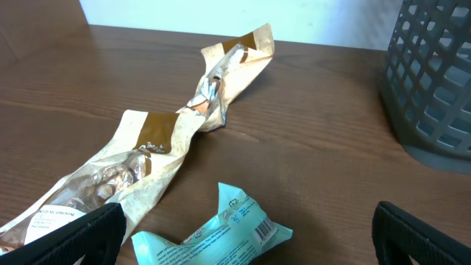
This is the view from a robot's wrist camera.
fingertips to the teal pack at (239, 234) along approach axis: 2.5 in
the teal pack at (239, 234) vertical misalignment, end effector frame: 3.3 in down
left/right shift for the teal pack at (239, 234): 0.1 in to the right
